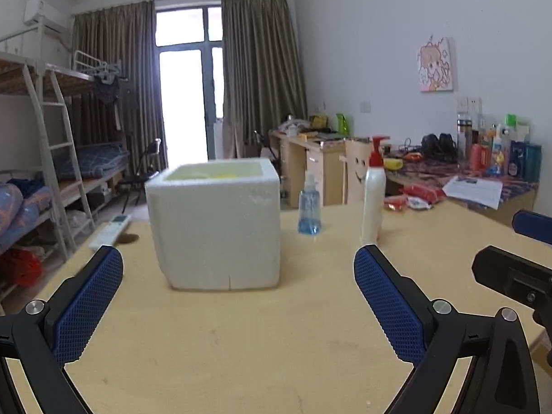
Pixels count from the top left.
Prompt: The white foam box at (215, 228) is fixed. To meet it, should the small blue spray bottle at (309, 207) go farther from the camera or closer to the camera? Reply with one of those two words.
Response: Closer

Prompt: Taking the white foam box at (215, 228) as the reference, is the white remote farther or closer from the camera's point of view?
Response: Farther

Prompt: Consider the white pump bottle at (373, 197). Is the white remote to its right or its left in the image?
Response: Left

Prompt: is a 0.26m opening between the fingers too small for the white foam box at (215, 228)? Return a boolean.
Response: False

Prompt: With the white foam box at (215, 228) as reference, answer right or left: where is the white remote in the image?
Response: Left

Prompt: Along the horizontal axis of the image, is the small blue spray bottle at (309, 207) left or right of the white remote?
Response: Right

